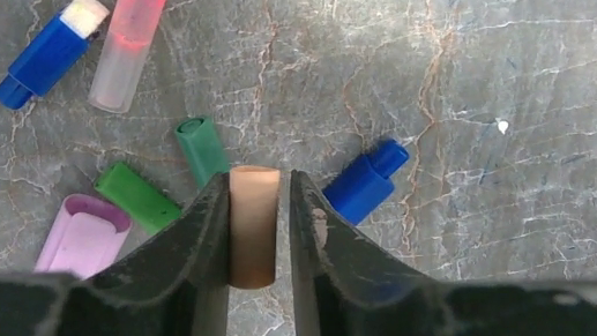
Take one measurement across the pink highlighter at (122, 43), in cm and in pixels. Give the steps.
Actual span: about 1.2 cm
Endpoints: (106, 38), (147, 51)
Span in the image = sqrt((147 - 106)^2 + (51 - 38)^2) = 43 px
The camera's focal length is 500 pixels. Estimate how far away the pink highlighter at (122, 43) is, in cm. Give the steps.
Depth = focal length * actual span / span in the image = 500 * 1.2 / 43 = 14.0 cm
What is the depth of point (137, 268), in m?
0.080
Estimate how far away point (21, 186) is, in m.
0.168
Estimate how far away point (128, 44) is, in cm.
13.9
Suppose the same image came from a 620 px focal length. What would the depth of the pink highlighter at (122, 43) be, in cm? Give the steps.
Depth = focal length * actual span / span in the image = 620 * 1.2 / 43 = 17.3 cm
